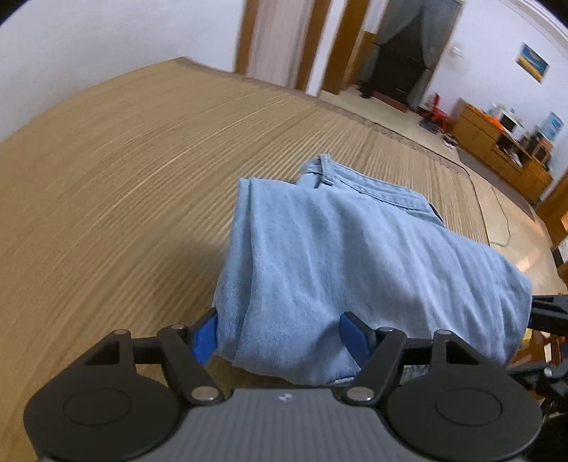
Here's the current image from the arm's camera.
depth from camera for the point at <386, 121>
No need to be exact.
The camera depth at the point at <386, 121> is 2443 millimeters.
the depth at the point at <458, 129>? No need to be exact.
The distance from the camera to the point at <458, 129> is 2531 millimeters.
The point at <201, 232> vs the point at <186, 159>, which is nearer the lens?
Looking at the point at <201, 232> and the point at <186, 159>, what sits nearer the lens is the point at <201, 232>.
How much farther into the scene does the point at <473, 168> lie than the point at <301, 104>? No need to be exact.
The distance from the camera to the point at <473, 168> exceeds that to the point at <301, 104> by 1895 millimeters.
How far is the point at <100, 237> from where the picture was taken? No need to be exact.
The point at <100, 237> appears at a camera distance of 208 millimeters.
